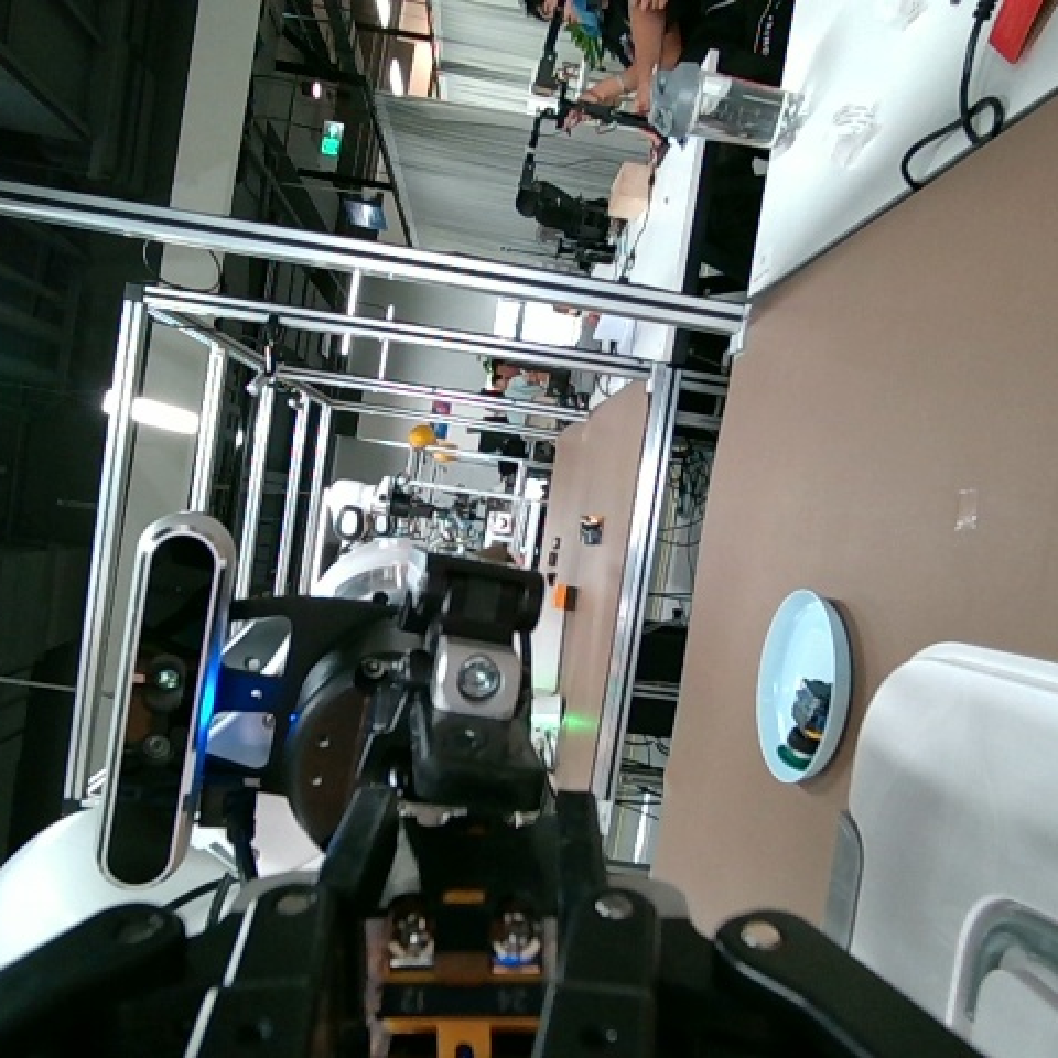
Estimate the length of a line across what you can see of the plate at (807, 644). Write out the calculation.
Real span: about 17.6 cm
Edge pixels: (803, 591), (803, 779)
Apparent span = 779 - 591 = 188 px
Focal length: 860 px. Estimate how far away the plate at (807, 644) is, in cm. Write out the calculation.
Distance from the camera = focal length * real span / apparent span = 860 * 17.6 / 188 = 80.5 cm
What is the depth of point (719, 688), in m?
1.115
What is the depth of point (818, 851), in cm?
76.1
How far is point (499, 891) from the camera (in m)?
0.139
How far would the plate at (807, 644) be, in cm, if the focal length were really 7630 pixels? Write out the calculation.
Distance from the camera = focal length * real span / apparent span = 7630 * 17.6 / 188 = 714.3 cm
